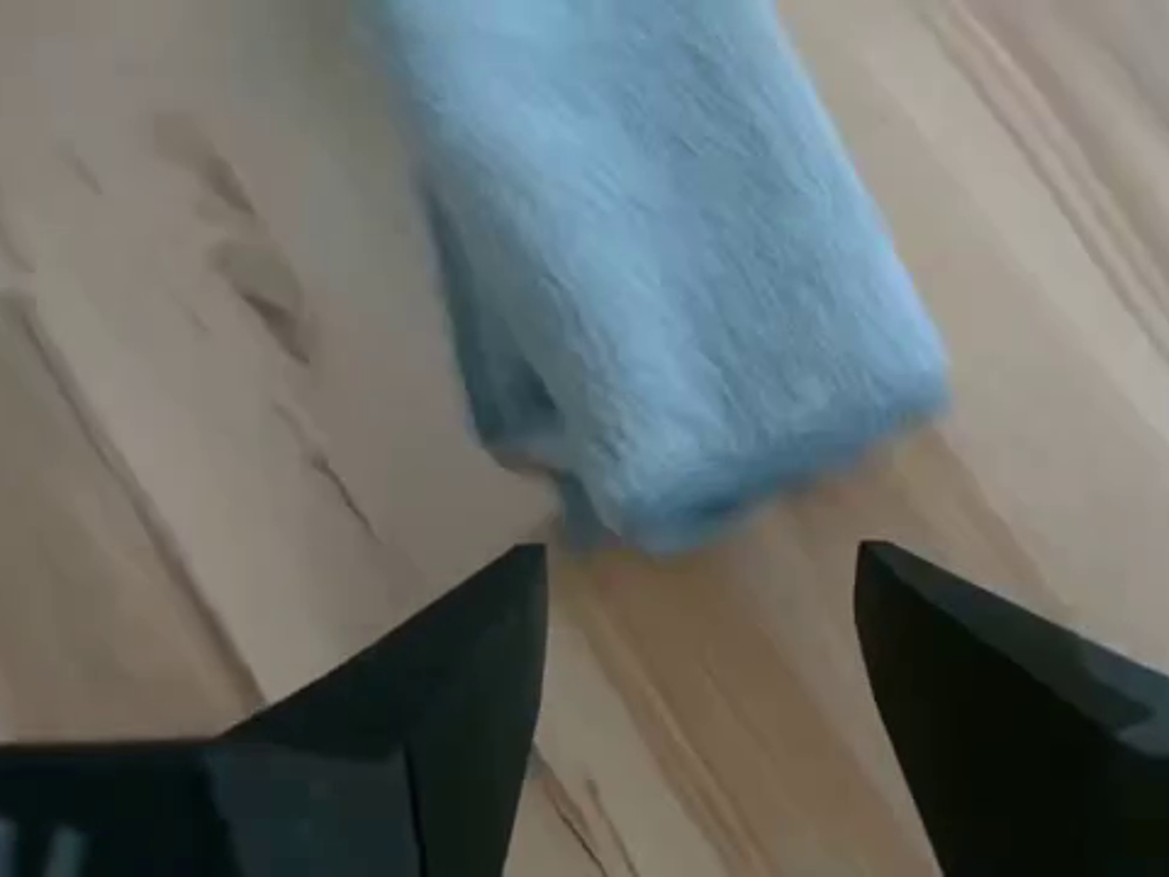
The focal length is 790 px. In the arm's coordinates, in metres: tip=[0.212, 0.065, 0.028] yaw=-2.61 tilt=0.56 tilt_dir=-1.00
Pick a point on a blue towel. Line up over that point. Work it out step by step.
Blue towel: pixel (700, 342)
Going straight down, the gripper lands at: (693, 583)
Offset right in the image ~ -0.001 m
Offset up in the image ~ 0.038 m
Image right, in the arm's axes = (cos(yaw), sin(yaw)) = (cos(-2.61), sin(-2.61)) = (-0.862, -0.507)
Image up, in the arm's axes = (-sin(yaw), cos(yaw)) = (0.507, -0.862)
Move = offset right * image right + offset up * image up = -0.001 * (-0.862, -0.507) + 0.038 * (0.507, -0.862) = (0.020, -0.032) m
Target = tip + move = (0.212, 0.065) + (0.020, -0.032) = (0.232, 0.033) m
Length of the move = sqrt(0.020**2 + (-0.032)**2) = 0.038 m
Lined up already (within 0.02 m)? 0.038 >= 0.02, so no
